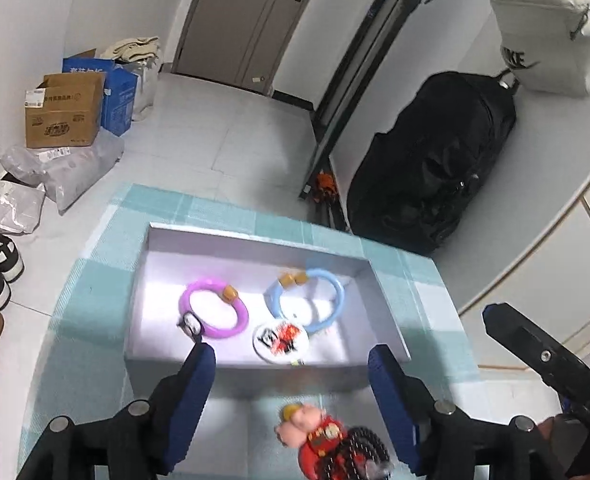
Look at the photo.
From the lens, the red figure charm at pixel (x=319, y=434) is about 16.1 centimeters away.
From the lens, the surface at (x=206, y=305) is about 22.0 centimeters away.
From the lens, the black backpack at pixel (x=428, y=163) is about 47.0 centimeters away.
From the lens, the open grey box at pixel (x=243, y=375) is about 14.3 centimeters away.
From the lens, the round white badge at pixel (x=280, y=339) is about 21.4 centimeters away.
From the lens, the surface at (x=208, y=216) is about 29.9 centimeters away.
